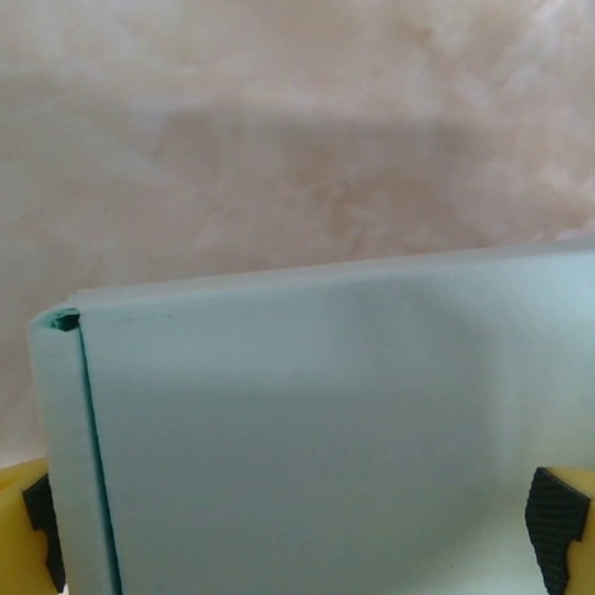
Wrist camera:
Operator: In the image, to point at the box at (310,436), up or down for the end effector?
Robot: up
